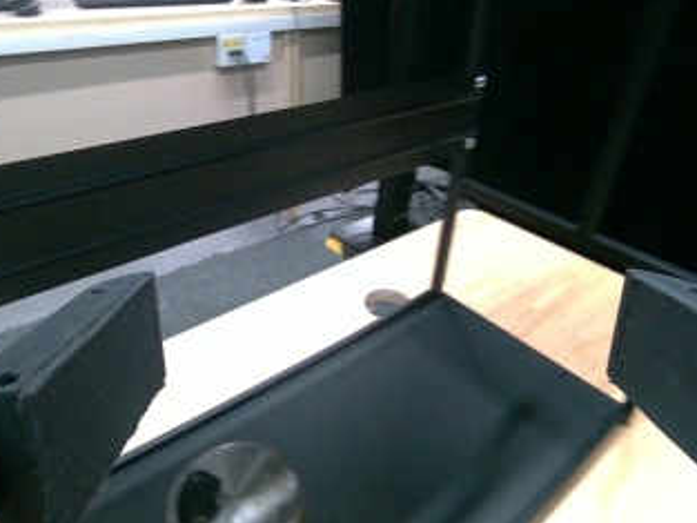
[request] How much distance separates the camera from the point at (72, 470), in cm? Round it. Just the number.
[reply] 7
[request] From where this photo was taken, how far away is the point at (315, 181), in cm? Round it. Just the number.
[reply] 31
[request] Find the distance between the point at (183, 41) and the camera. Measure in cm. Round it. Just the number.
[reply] 144
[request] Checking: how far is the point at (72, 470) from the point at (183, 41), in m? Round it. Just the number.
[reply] 1.61
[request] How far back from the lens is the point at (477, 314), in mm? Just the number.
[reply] 485
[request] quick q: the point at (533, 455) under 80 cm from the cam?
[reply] Yes
